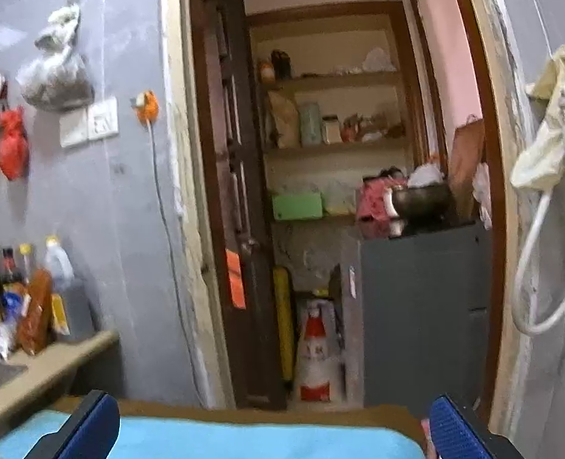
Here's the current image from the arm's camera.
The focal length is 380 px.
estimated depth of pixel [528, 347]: 27.0 inches.
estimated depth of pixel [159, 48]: 29.9 inches.
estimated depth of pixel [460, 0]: 29.7 inches.
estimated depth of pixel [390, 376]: 44.2 inches.
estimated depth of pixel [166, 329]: 32.2 inches.
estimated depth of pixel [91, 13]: 30.1 inches.
